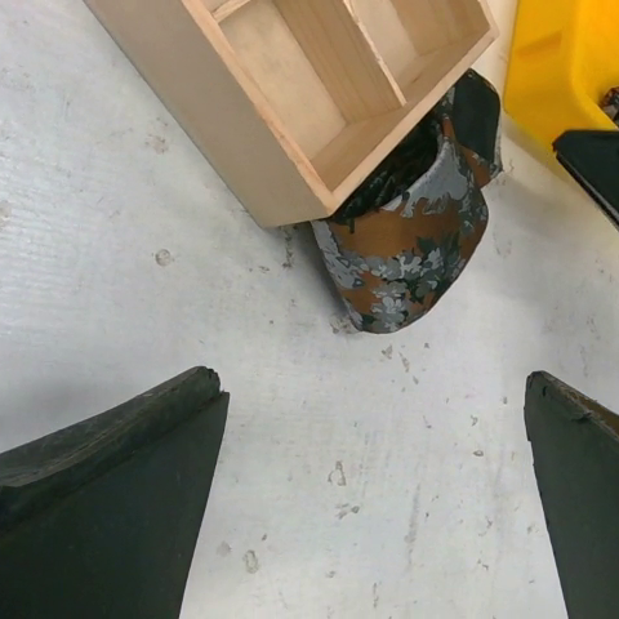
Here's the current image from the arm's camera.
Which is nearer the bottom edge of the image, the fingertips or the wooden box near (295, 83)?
the fingertips
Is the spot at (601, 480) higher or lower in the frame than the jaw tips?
lower
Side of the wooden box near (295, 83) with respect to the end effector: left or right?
left
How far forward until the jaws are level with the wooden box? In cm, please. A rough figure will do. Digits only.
18
